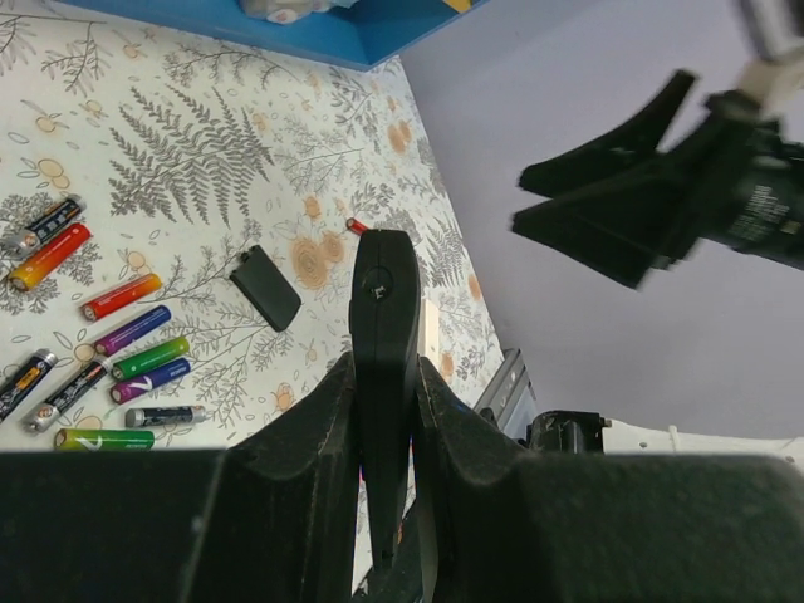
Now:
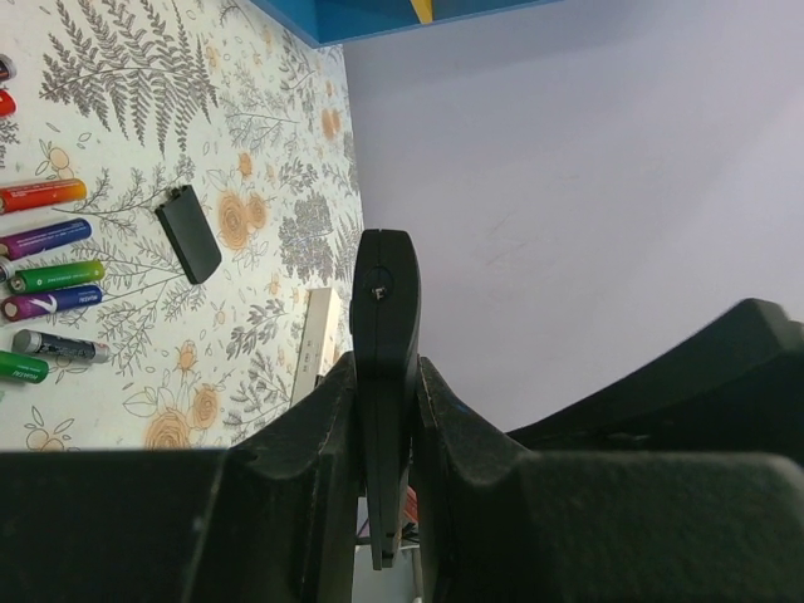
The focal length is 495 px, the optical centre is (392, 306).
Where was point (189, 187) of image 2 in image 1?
[256, 247]
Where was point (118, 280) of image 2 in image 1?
[206, 347]
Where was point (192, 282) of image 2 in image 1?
[277, 330]
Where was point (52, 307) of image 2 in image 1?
[148, 386]
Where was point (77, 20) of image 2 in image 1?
[131, 140]
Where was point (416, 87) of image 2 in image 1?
[481, 71]
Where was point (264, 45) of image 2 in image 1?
[311, 90]
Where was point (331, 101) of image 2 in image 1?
[395, 114]
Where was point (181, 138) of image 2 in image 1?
[243, 205]
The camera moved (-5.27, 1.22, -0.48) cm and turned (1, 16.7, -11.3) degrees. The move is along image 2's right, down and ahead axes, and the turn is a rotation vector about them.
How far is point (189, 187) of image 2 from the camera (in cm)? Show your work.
Match in image 1: (256, 247)
Lens distortion: small
With the camera's turn undone = (256, 247) rotated by (-1, -16.7, 11.3) degrees = (100, 204)
Shift in x = 100 − 189 = -89 px
Pixels from centre = 100 − 392 = -292 px
Depth = (focal length × move right − pixels from centre × move ahead) / shift = (495 × (-5.27) − (-292) × (-0.48)) / (-89) = (-2608.65 − 140.16) / (-89) = -2748.81 / (-89) = 30.9 cm
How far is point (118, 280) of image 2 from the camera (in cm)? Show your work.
Match in image 1: (206, 347)
Lens distortion: small
With the camera's turn undone = (206, 347) rotated by (-1, -16.7, 11.3) degrees = (9, 304)
Shift in x = 9 − 118 = -109 px
Pixels from centre = 9 − 392 = -383 px
Depth = (focal length × move right − pixels from centre × move ahead) / shift = (495 × (-5.27) − (-383) × (-0.48)) / (-109) = (-2608.65 − 183.84) / (-109) = -2792.49 / (-109) = 25.6 cm
